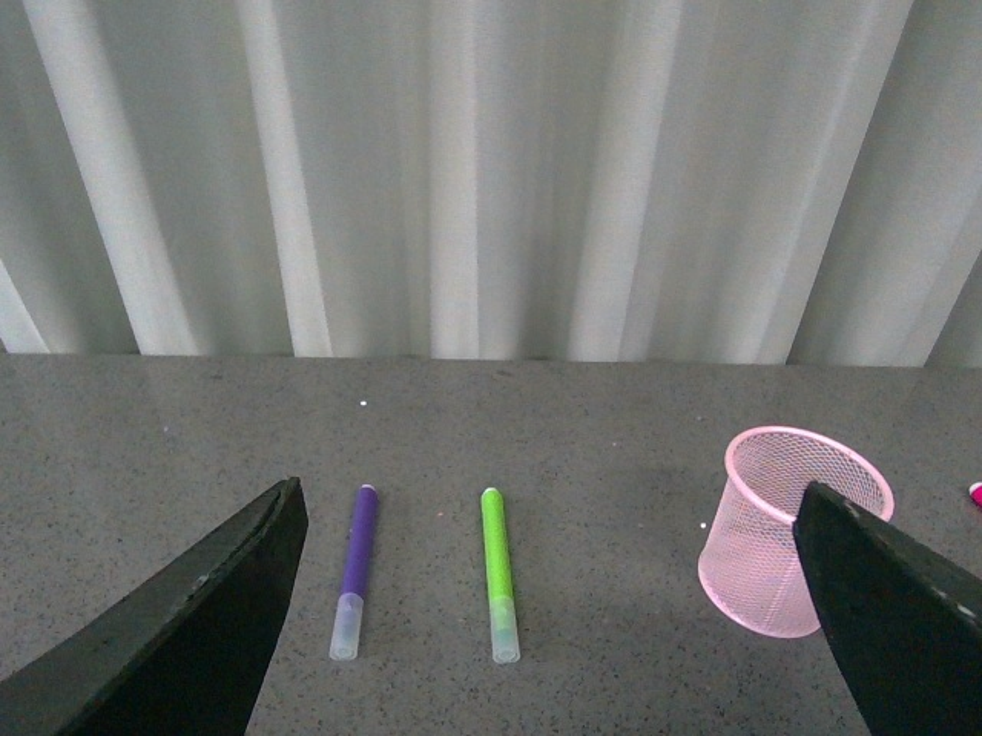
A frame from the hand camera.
The left/right gap between the gripper fingers and the purple pen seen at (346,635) measures 9 cm to the left.
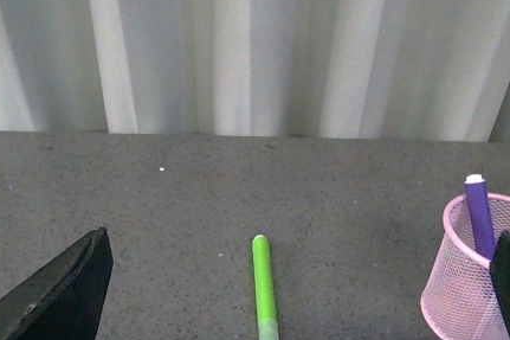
The left/right gap between the gripper fingers and the purple pen measures 17 cm to the right.
